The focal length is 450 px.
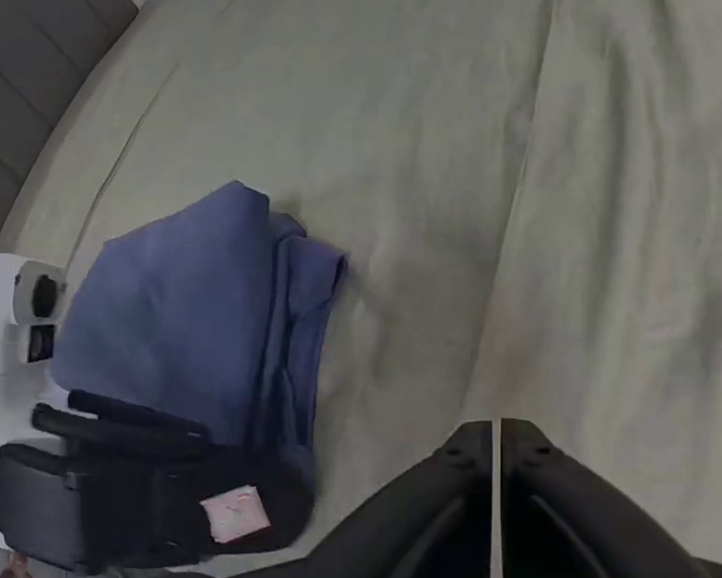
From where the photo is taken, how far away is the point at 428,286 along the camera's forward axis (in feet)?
0.71

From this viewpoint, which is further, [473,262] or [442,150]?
[442,150]

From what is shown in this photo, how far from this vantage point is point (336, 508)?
0.19 meters

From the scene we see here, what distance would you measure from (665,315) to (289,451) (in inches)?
7.01

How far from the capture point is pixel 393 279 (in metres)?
0.23

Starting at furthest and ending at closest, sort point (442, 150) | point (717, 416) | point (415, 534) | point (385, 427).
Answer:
point (442, 150)
point (385, 427)
point (717, 416)
point (415, 534)

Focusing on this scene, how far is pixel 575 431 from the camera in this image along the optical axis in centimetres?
15.6

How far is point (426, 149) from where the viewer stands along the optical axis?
0.833 feet

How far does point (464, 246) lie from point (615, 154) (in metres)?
0.09

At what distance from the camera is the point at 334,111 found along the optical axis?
314 millimetres

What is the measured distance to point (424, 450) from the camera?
0.606ft

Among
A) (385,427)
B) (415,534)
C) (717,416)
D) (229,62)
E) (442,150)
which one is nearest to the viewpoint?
(415,534)

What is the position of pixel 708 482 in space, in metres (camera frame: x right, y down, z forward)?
(0.122, 0.078, 0.123)

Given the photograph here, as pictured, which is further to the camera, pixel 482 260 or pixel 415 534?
pixel 482 260

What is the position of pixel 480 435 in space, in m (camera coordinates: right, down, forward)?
(0.026, 0.034, 0.097)

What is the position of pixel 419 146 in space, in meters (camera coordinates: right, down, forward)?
(0.033, -0.085, 0.258)

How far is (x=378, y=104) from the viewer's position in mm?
294

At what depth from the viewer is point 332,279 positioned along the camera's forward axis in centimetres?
23.8

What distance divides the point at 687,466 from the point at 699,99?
0.19 meters

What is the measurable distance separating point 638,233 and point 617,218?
1.3 centimetres

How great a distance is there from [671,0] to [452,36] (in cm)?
16.4

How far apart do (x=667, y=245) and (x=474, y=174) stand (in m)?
0.11
